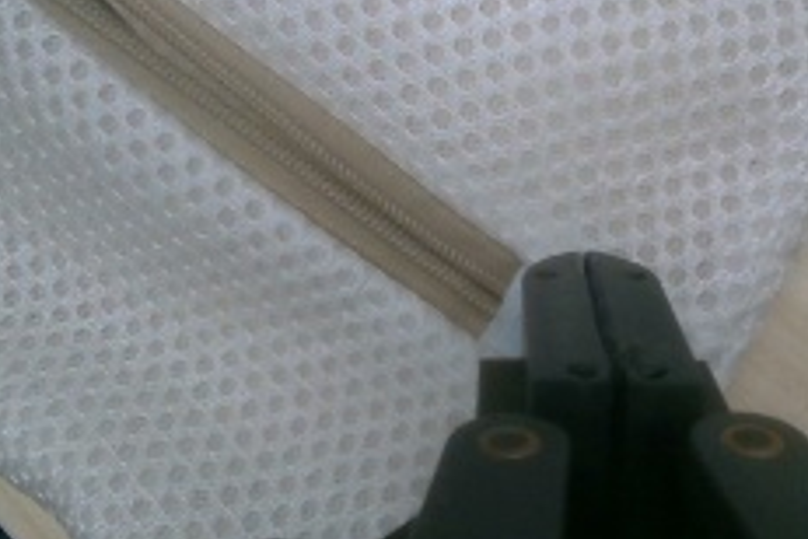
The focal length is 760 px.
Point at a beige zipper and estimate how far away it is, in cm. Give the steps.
Position in the image: (246, 113)
Edge pixels: (155, 95), (207, 25)
Size in pixels = √((207 − 155)² + (95 − 25)²) = 87 px
Physical size ≈ 1.4 cm
Depth = focal length × physical size / size in pixels = 760 × 1.4 / 87 = 12.2 cm
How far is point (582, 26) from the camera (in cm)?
11.4
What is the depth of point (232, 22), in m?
0.12
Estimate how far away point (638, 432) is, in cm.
6.9
